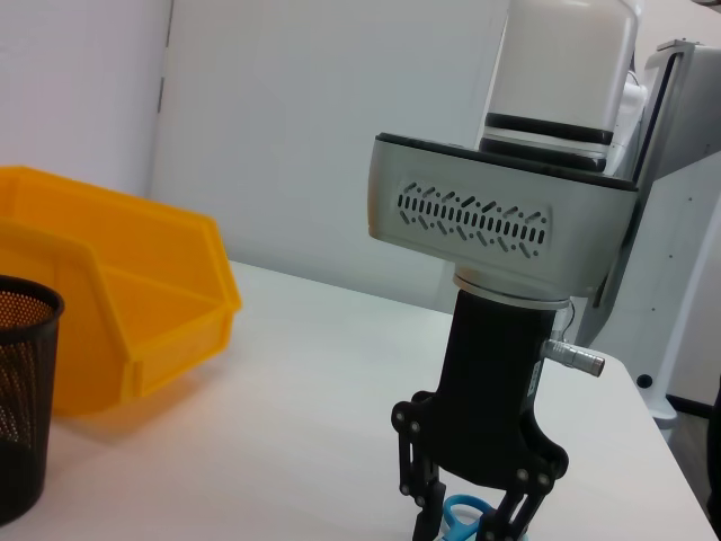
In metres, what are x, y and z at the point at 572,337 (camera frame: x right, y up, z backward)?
(0.679, -0.198, -2.134)

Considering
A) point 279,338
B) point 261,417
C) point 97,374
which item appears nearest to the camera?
point 97,374

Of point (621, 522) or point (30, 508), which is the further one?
point (621, 522)

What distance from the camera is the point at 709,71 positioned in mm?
1865

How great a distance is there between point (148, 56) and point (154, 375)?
0.504 meters

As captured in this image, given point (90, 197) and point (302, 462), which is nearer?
point (302, 462)

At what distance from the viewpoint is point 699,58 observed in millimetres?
1863

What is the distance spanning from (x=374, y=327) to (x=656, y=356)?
163.9 cm

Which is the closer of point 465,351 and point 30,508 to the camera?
point 465,351

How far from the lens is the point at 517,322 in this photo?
28.3 cm

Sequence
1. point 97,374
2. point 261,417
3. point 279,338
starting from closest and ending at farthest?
1. point 97,374
2. point 261,417
3. point 279,338

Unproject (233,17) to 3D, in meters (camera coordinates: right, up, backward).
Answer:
(-0.144, 0.309, -0.833)

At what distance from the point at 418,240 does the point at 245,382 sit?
0.303m

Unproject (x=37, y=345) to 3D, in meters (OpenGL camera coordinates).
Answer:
(-0.146, -0.033, -0.320)

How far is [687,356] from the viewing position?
2.496m

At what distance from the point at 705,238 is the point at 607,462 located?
166.7 cm

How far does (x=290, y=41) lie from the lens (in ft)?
2.715

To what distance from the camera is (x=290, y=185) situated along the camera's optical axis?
0.873m

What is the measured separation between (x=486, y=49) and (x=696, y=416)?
225.7 cm

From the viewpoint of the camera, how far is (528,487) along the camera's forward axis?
29.8cm

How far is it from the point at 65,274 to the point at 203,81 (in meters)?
0.513

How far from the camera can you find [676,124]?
1912 mm

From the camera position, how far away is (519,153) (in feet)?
0.893
